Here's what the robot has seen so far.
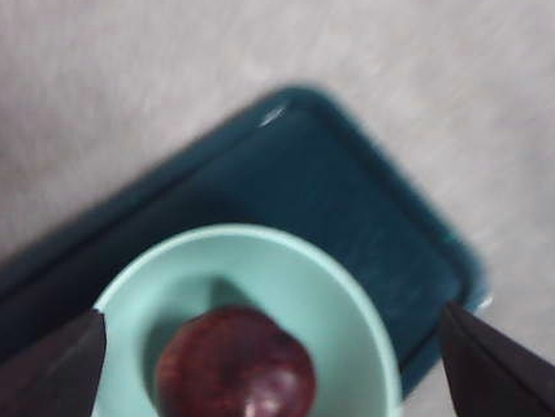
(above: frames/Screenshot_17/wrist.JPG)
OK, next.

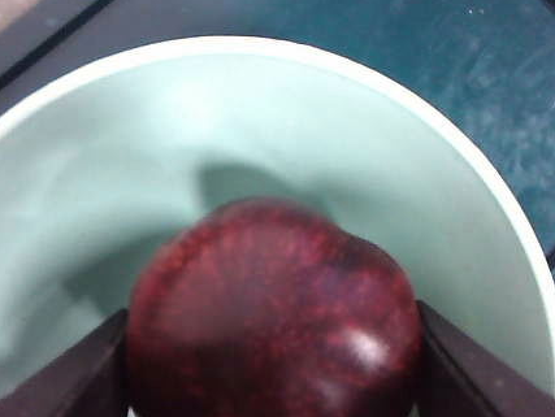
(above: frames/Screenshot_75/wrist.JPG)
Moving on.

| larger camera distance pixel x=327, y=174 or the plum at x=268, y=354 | pixel x=327, y=174 |
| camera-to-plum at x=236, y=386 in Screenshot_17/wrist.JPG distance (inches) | 8.7 |
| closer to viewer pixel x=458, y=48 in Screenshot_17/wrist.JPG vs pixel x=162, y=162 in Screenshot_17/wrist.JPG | pixel x=162, y=162 in Screenshot_17/wrist.JPG |
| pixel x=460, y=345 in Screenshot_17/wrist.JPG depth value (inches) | 4.3 |
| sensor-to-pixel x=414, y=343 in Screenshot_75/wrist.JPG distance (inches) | 4.1 |
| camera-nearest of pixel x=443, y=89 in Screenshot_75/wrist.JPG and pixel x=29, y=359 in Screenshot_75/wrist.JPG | pixel x=29, y=359 in Screenshot_75/wrist.JPG |
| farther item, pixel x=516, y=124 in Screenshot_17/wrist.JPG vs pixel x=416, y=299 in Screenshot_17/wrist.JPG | pixel x=516, y=124 in Screenshot_17/wrist.JPG |
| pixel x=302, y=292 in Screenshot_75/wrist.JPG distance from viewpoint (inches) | 3.9 |
